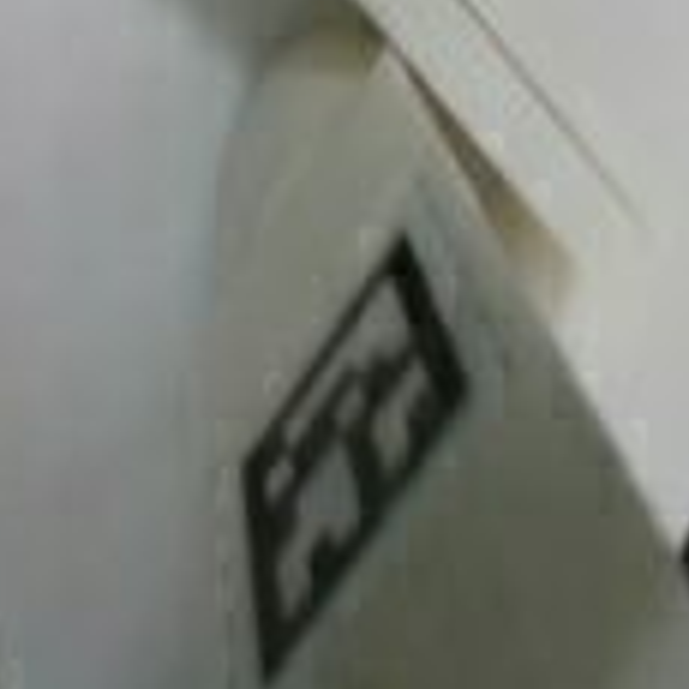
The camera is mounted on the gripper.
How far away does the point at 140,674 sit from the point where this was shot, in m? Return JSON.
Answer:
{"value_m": 0.150}
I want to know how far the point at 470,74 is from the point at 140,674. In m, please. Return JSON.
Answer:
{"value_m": 0.077}
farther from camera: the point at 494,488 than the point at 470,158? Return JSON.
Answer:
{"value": false}
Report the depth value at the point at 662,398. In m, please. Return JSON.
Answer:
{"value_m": 0.125}
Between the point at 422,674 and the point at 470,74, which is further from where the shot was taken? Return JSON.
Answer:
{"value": "point at 470,74"}
